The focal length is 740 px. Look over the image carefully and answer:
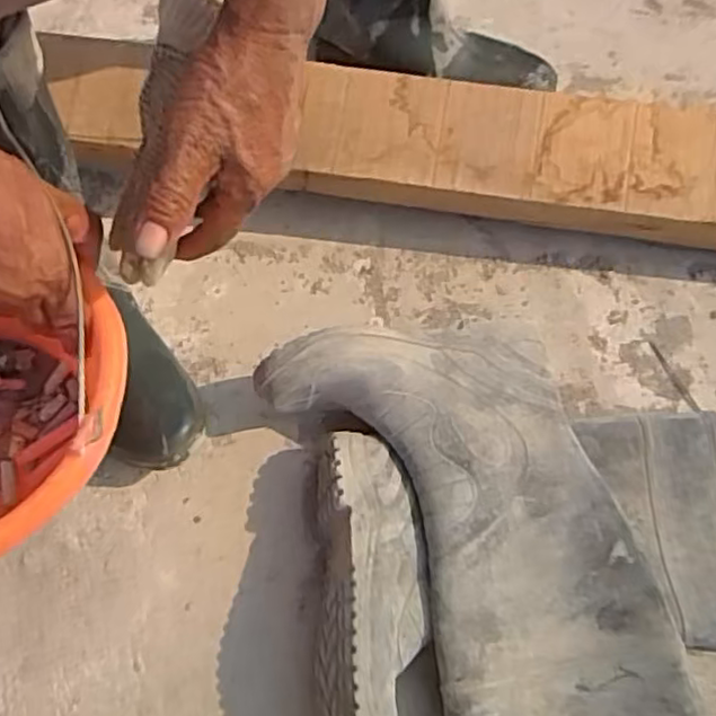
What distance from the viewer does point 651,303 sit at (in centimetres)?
75.7

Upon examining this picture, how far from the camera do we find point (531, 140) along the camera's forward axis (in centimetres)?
71.8

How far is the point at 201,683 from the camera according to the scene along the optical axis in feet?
1.917

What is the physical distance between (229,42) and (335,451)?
33.9 cm

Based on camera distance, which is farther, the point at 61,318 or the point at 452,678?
the point at 452,678

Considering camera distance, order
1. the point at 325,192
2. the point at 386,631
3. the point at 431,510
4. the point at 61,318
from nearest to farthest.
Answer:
the point at 61,318, the point at 386,631, the point at 431,510, the point at 325,192

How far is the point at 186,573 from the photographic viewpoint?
618mm

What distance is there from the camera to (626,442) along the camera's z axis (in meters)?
0.672

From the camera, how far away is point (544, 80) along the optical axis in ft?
2.630

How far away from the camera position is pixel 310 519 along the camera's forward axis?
2.117 feet

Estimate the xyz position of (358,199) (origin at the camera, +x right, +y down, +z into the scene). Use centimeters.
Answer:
(-0.2, -16.5, 77.0)

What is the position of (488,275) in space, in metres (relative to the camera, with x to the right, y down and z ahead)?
(0.130, -0.083, 0.763)

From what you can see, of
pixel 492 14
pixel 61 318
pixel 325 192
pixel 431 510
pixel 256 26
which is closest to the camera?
pixel 256 26

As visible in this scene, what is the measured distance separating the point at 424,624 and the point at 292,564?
125 mm

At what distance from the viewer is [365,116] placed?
2.346ft

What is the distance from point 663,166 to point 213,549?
544 mm

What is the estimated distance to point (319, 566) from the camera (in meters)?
0.628

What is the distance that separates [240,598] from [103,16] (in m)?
0.742

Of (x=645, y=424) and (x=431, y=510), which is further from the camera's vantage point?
(x=645, y=424)

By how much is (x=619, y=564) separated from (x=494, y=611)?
0.358 ft

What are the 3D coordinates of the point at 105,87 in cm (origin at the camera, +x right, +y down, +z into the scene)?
(-24.7, -26.3, 70.2)

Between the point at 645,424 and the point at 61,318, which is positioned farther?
the point at 645,424

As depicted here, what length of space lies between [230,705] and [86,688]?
11.9 cm
